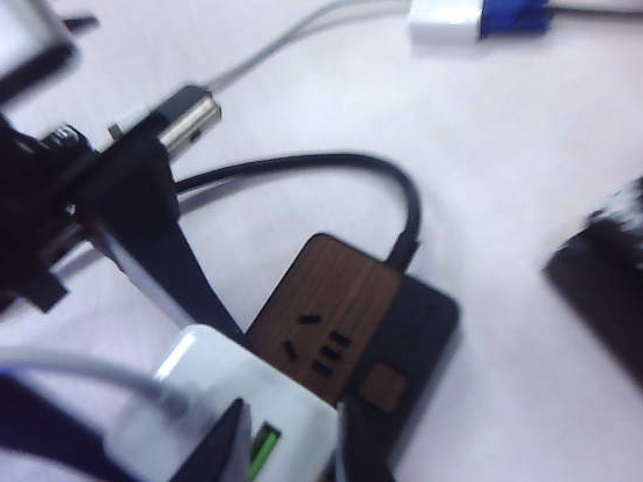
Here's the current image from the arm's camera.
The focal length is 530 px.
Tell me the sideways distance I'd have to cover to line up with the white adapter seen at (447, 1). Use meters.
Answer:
right by 0.063 meters
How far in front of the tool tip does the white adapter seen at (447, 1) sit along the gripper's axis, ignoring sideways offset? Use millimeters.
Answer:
about 255 millimeters
